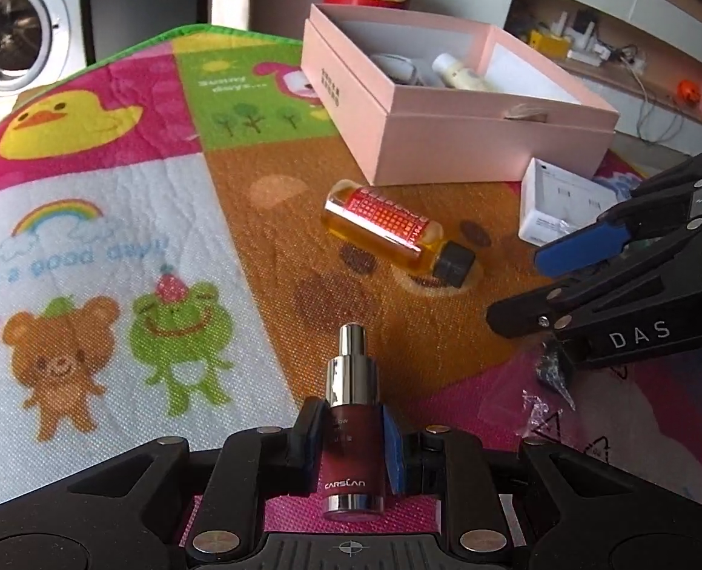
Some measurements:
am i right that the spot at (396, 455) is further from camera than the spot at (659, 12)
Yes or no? No.
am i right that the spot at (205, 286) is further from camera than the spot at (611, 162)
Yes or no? No.
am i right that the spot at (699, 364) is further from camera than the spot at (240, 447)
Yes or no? Yes.
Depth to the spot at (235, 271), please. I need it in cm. ~21.5 cm.
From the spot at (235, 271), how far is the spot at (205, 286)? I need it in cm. ~1.7 cm.
